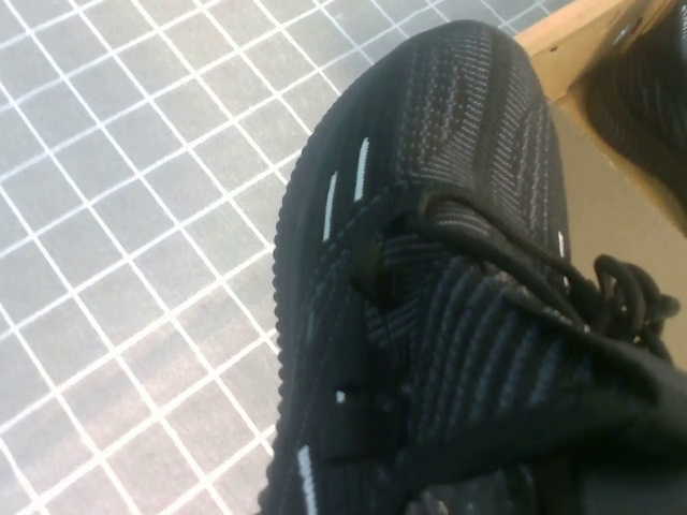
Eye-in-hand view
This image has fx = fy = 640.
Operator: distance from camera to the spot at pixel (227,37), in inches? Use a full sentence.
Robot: In this image, the depth of the spot at pixel (227,37) is roughly 19.7 inches.
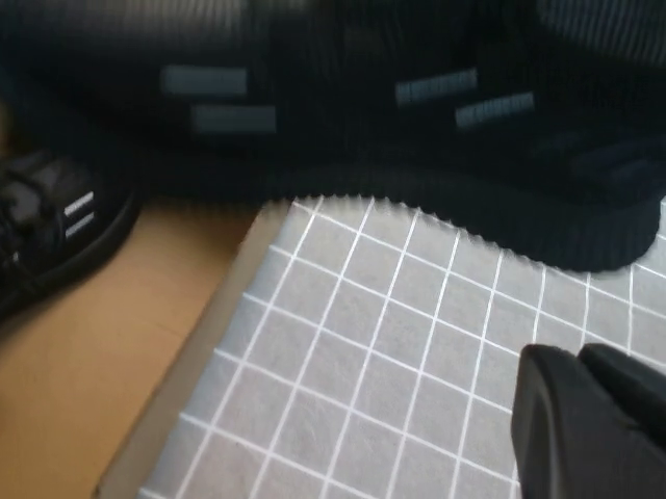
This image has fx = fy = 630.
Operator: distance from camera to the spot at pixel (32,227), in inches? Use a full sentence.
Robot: In this image, the depth of the spot at pixel (32,227) is roughly 15.6 inches.
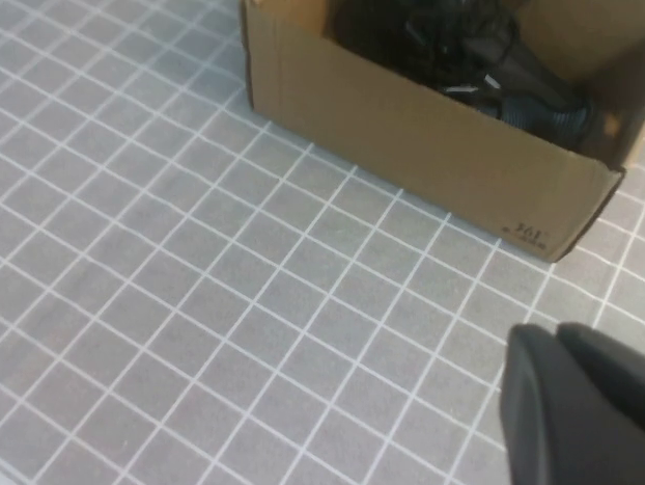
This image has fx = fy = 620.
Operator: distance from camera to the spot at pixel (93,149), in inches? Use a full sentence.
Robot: In this image, the depth of the spot at pixel (93,149) is roughly 22.8 inches.
